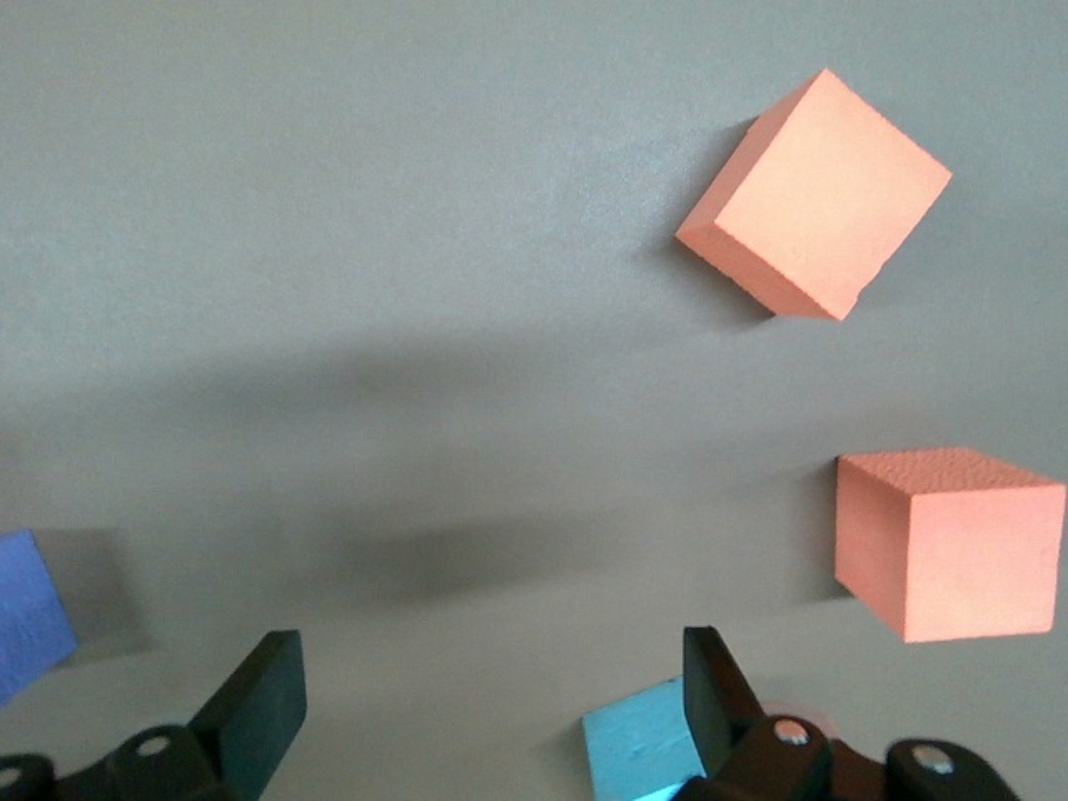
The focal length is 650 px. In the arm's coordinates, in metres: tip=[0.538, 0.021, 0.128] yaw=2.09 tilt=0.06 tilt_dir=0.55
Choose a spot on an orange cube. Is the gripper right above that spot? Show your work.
Orange cube: pixel (947, 546)
Where the gripper would land: (510, 480)
Offset right in the image ≈ 0.168 m
Offset up in the image ≈ -0.012 m
Image right, in the arm's axes = (cos(yaw), sin(yaw)) = (cos(2.09), sin(2.09)) = (-0.496, 0.868)
Image up, in the arm's axes = (-sin(yaw), cos(yaw)) = (-0.868, -0.496)
Move = offset right * image right + offset up * image up = 0.168 * (-0.496, 0.868) + (-0.012) * (-0.868, -0.496) = (-0.073, 0.152) m
Target = tip + move = (0.538, 0.021) + (-0.073, 0.152) = (0.465, 0.173) m
Distance to move = sqrt((-0.073)^2 + 0.152^2) = 0.169 m
Lined up (within 0.02 m)? 0.169 >= 0.02, so no
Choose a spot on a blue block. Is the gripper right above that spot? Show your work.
Blue block: pixel (39, 641)
Where the gripper would land: (510, 480)
Offset right in the image ≈ -0.211 m
Offset up in the image ≈ -0.065 m
Image right, in the arm's axes = (cos(yaw), sin(yaw)) = (cos(2.09), sin(2.09)) = (-0.496, 0.868)
Image up, in the arm's axes = (-sin(yaw), cos(yaw)) = (-0.868, -0.496)
Move = offset right * image right + offset up * image up = -0.211 * (-0.496, 0.868) + (-0.065) * (-0.868, -0.496) = (0.161, -0.151) m
Target = tip + move = (0.538, 0.021) + (0.161, -0.151) = (0.699, -0.130) m
Distance to move = sqrt(0.161^2 + (-0.151)^2) = 0.221 m
Lined up (within 0.02 m)? 0.221 >= 0.02, so no
